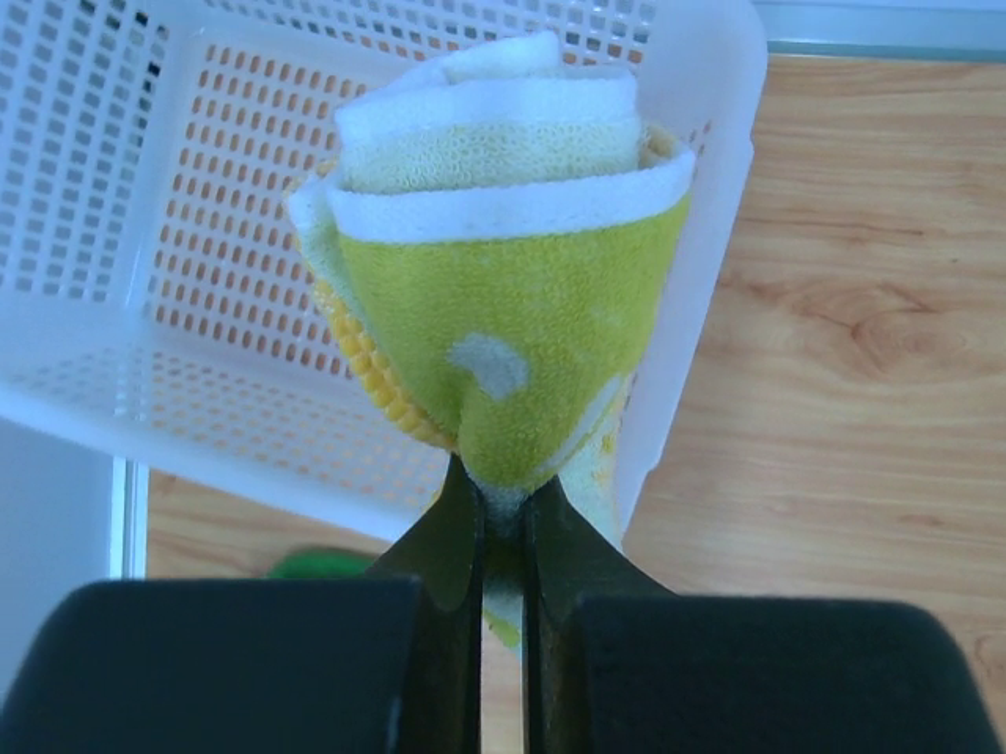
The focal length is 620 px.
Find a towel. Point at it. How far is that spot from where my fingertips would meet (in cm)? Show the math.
Where the fingertips would meet: pixel (509, 466), depth ≈ 14.9 cm
Towel: pixel (491, 223), depth ≈ 8.7 cm
Ahead = object depth − fingertip depth = 8.7 − 14.9 = -6.2 cm
Right of the fingertips ≈ -0.2 cm
Down from the fingertips ≈ -4.3 cm
Distance = √(ahead² + right² + down²) = √((-6.2)² + (-0.2)² + (-4.3)²) = 7.5 cm
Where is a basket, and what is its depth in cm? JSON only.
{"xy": [165, 341], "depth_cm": 36.6}
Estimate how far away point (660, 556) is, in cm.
36.5
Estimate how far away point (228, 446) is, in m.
0.29
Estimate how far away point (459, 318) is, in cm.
9.5
